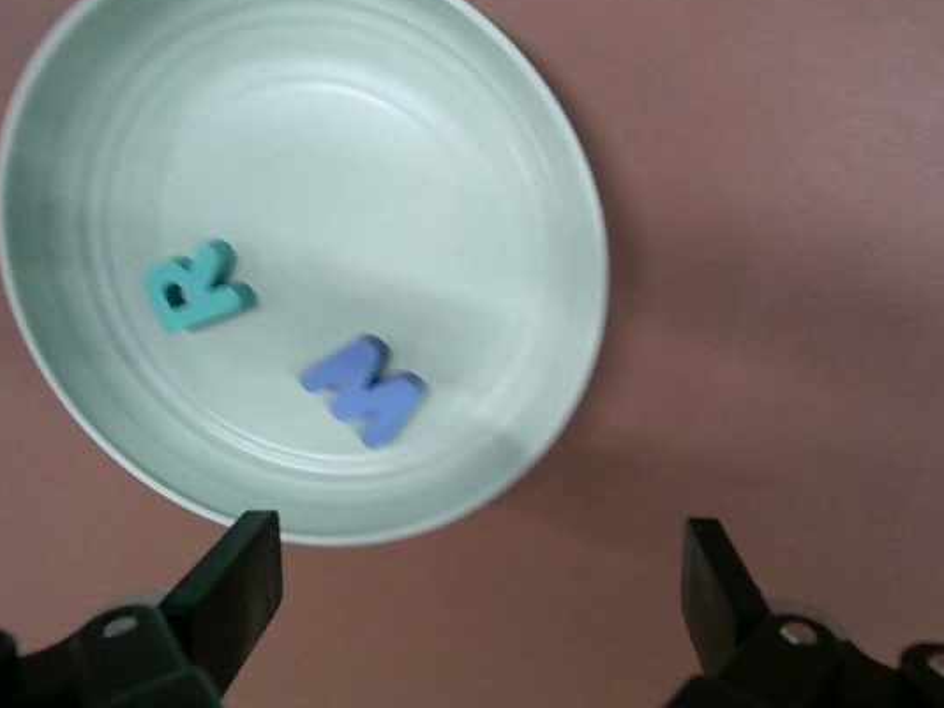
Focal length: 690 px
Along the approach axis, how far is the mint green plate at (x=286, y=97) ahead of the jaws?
7.2 cm.

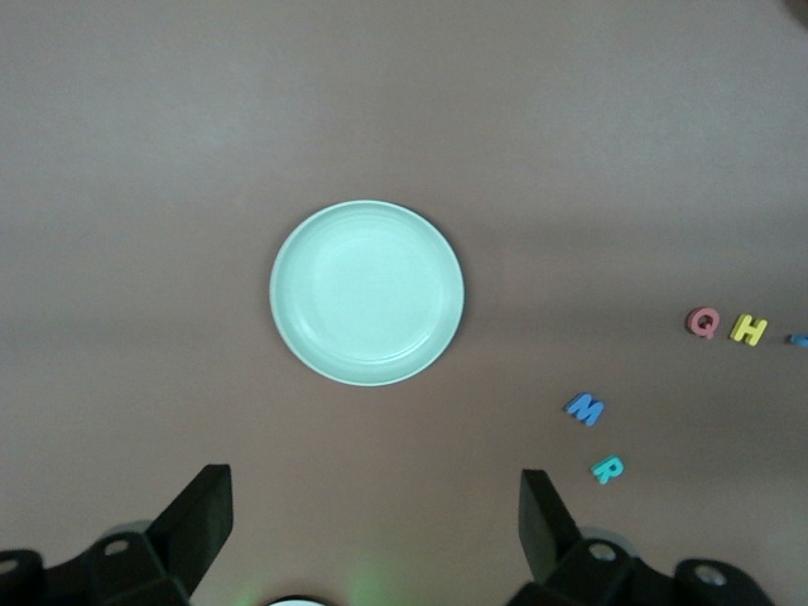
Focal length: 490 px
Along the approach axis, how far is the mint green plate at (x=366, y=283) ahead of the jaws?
37.0 cm.

